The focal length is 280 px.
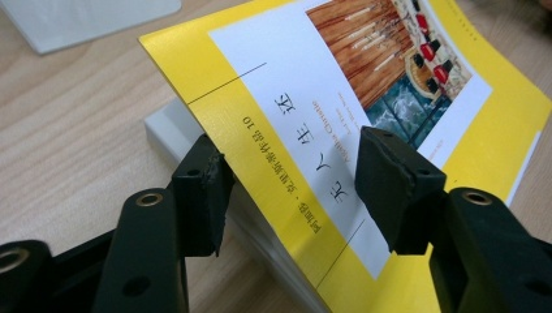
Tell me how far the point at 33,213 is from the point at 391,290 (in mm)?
146

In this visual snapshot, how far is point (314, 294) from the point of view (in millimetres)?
105

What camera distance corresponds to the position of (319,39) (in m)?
0.137

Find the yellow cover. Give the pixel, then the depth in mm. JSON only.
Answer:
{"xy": [389, 85], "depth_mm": 154}

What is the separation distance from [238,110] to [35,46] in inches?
4.55

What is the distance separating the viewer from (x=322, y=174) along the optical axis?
0.117 m

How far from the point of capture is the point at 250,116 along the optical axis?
109 millimetres

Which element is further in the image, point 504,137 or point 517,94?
point 517,94

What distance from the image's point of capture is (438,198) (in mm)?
74

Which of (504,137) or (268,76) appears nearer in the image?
(268,76)

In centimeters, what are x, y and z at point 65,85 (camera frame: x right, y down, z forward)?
(-10.2, -3.4, 13.5)

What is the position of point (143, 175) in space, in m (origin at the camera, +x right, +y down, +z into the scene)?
(-0.059, 0.008, 0.125)

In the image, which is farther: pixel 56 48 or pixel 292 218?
pixel 56 48

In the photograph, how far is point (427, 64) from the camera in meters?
0.175

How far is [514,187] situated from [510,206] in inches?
0.48

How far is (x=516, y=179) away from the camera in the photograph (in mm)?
172

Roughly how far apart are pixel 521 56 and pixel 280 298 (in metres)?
0.296

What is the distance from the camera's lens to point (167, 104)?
0.130m
